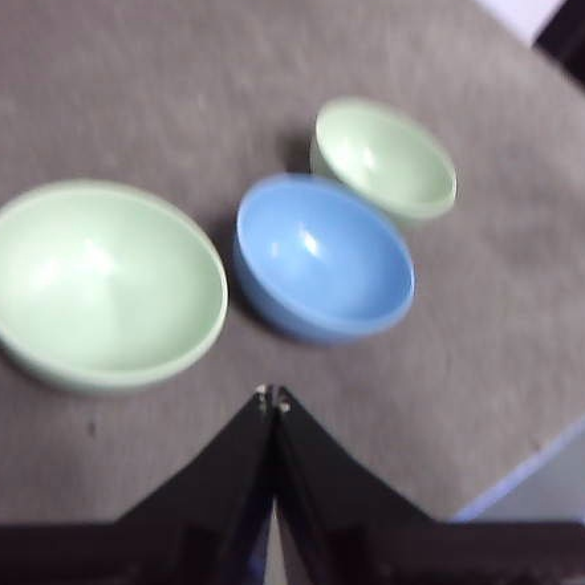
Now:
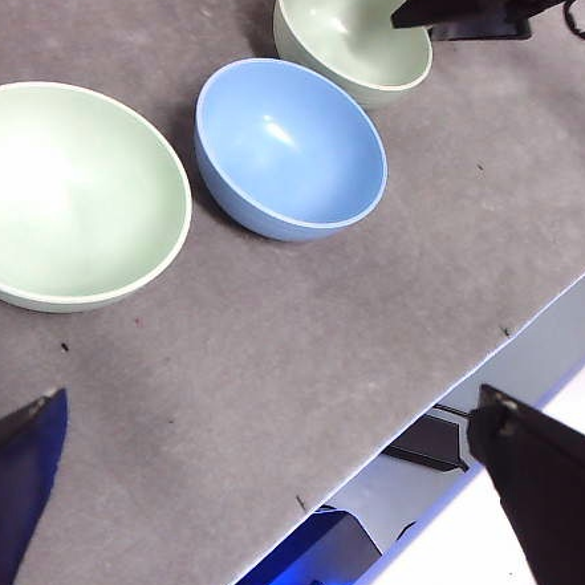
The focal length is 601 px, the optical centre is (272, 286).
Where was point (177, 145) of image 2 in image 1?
[214, 251]
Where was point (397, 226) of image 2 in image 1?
[423, 337]
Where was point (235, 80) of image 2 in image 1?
[271, 194]
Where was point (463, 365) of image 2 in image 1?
[492, 476]
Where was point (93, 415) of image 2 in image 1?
[113, 500]
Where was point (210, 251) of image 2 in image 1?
[240, 348]
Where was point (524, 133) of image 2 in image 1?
[546, 261]
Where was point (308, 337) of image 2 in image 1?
hidden
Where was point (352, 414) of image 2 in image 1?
hidden
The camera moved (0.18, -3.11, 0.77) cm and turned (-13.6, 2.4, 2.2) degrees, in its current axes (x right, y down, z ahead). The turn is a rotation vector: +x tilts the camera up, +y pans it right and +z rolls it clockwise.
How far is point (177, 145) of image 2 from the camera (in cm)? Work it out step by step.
In image 1: (214, 251)
Lens distortion: small
Without the rotation = (214, 251) rotated by (13.6, -2.4, -2.2) degrees = (181, 105)
Disparity in y = 105 - 145 = -40 px
Pixels from centre = 105 - 286 = -181 px
Depth = (focal length * move down - pixels from centre * move ahead) / disparity = (601 * (-3.11) - (-181) * 0.77) / (-40) = (-1869.11 - (-139.37)) / (-40) = -1729.74 / (-40) = 43.2 cm
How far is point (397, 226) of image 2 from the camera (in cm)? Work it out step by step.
In image 1: (423, 337)
Lens distortion: small
Without the rotation = (423, 337) rotated by (13.6, -2.4, -2.2) degrees = (397, 188)
Disparity in y = 188 - 226 = -38 px
Pixels from centre = 188 - 286 = -98 px
Depth = (focal length * move down - pixels from centre * move ahead) / disparity = (601 * (-3.11) - (-98) * 0.77) / (-38) = (-1869.11 - (-75.46)) / (-38) = -1793.65 / (-38) = 47.2 cm
